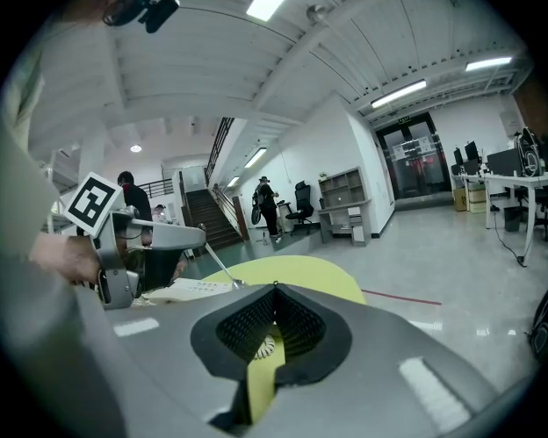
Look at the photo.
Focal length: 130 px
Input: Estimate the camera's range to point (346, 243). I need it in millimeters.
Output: Depth: 2180 mm.
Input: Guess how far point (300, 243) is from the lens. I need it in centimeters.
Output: Roughly 228.3 cm.
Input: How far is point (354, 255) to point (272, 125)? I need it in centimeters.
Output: Looks like 307.4 cm.
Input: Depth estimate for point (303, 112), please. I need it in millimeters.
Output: 2376 mm.
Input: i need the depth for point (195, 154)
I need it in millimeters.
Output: Somewhere near 6655 mm.
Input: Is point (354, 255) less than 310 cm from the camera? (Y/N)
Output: Y
